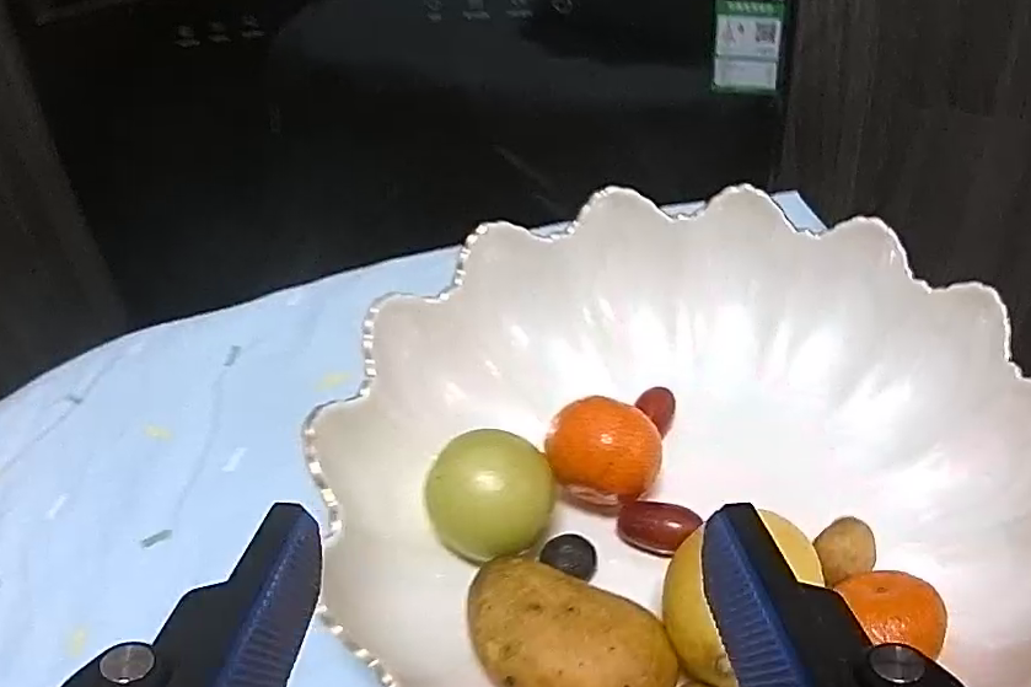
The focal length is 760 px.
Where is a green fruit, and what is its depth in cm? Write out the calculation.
Position in the image: (490, 488)
Edges: (426, 515), (552, 473)
Apparent span = √((552 − 426)² + (515 − 473)²) = 133 px
Actual span ≈ 4.6 cm
Distance from the camera = focal length × actual span / apparent span = 760 × 4.6 / 133 = 26.3 cm
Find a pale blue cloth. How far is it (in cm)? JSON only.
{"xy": [125, 472], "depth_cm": 32.3}
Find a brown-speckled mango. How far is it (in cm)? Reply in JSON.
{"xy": [568, 644], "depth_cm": 21.5}
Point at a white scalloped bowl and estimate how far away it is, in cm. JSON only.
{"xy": [778, 337], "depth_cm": 33.0}
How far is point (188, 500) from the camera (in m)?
0.312
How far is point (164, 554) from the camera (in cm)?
29.1
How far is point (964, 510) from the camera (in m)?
0.255
